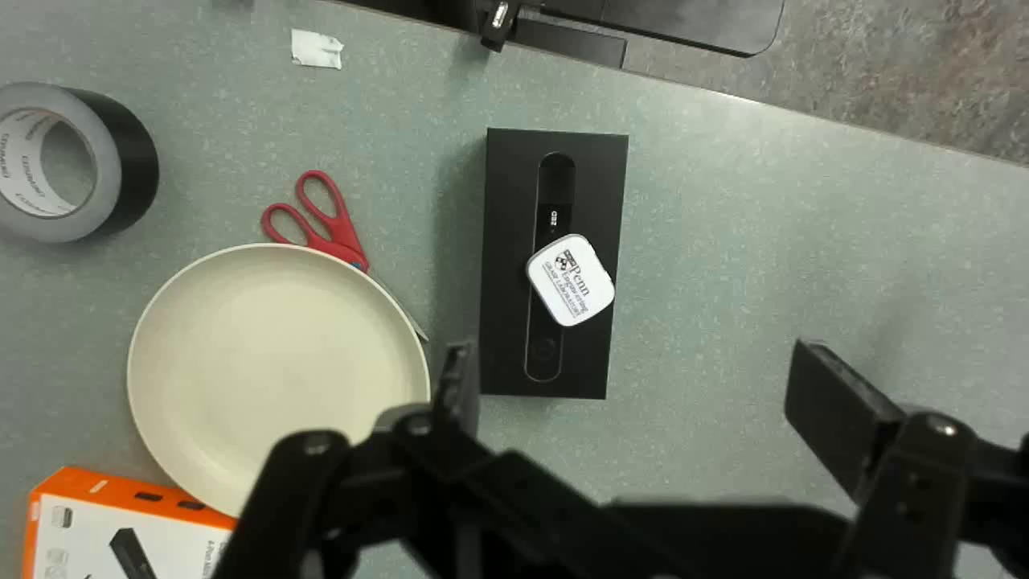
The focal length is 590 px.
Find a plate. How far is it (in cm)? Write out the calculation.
Position in the image: (276, 352)
Endpoints: (140, 434), (381, 288)
Size in pixels = sqrt((381 - 140)**2 + (434 - 288)**2) = 282 px
Physical size ~ 24.0 cm
Depth = focal length * physical size / size in pixels = 590 * 24.0 / 282 = 50.2 cm
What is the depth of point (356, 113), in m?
0.482
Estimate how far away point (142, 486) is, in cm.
53.9
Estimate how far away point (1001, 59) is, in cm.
129.0
